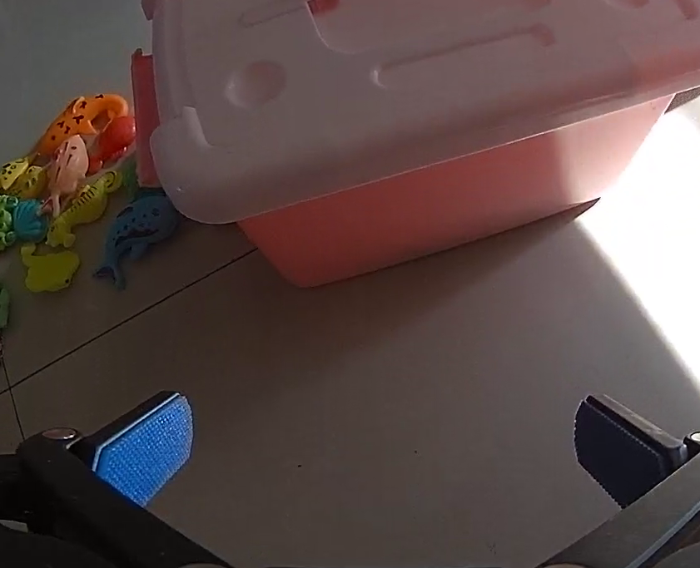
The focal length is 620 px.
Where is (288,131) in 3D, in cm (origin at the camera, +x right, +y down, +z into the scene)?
(-2.7, -6.5, 26.0)

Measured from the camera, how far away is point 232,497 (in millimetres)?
392

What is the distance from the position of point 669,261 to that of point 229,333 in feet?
1.06

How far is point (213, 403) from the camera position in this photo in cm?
41.7

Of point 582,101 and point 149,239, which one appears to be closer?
point 582,101

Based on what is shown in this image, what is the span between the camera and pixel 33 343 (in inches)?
17.80

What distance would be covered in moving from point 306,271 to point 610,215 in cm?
22.5

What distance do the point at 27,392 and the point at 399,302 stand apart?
0.30m

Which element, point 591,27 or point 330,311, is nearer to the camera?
point 591,27

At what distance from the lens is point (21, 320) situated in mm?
460

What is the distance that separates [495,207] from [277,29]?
17.7 centimetres

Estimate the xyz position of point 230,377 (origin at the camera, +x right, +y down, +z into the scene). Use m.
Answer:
(-0.084, 0.066, 0.422)

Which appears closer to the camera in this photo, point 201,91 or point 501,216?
point 201,91

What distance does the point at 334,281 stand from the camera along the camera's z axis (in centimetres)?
42.5

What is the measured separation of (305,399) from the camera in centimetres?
41.1

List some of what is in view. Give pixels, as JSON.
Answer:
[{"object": "pink storage box", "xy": [432, 64]}]

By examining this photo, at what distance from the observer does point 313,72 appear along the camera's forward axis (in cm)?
27.1

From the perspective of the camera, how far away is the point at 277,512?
0.39 metres
